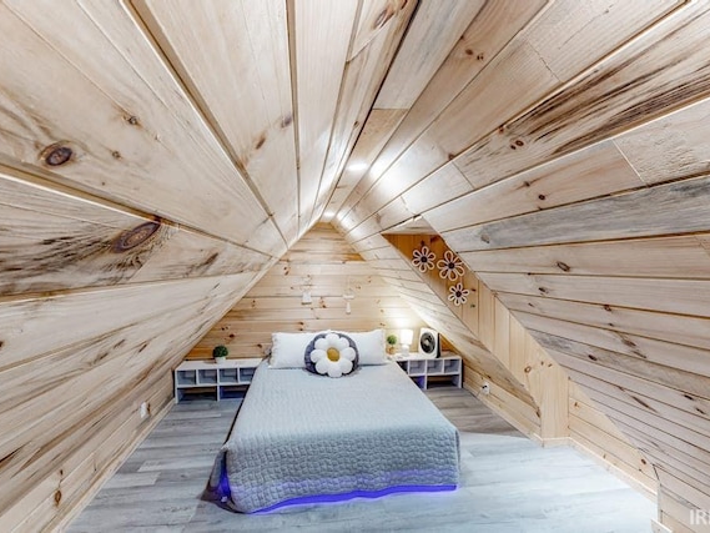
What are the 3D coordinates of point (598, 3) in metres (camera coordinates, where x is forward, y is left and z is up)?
(0.55, -0.35, 0.37)

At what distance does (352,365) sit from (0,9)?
363 centimetres

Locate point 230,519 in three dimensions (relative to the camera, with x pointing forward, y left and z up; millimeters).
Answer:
(2230, 723, -1464)

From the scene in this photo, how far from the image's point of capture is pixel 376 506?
7.75ft

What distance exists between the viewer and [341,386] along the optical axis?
10.9 ft

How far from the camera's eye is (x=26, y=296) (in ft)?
1.51

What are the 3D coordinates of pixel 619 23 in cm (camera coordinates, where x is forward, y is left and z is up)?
(55, -37, 34)

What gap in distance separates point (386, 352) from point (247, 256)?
3.06 meters

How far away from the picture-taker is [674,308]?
95 centimetres

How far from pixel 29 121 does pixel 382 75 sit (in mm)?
708

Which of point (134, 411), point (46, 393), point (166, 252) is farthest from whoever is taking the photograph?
point (134, 411)

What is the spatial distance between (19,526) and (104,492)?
0.70 metres

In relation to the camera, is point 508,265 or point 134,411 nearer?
point 508,265

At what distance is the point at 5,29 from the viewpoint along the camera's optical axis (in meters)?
0.22

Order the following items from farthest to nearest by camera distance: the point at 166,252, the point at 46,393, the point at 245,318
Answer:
the point at 245,318 > the point at 46,393 > the point at 166,252

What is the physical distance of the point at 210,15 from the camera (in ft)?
1.10

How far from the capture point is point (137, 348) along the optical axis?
4.16ft

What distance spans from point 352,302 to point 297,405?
178 centimetres

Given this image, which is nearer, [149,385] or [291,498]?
[291,498]

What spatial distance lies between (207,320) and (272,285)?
6.00 feet

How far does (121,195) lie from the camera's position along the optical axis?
0.44 m

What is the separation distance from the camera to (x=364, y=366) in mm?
3888
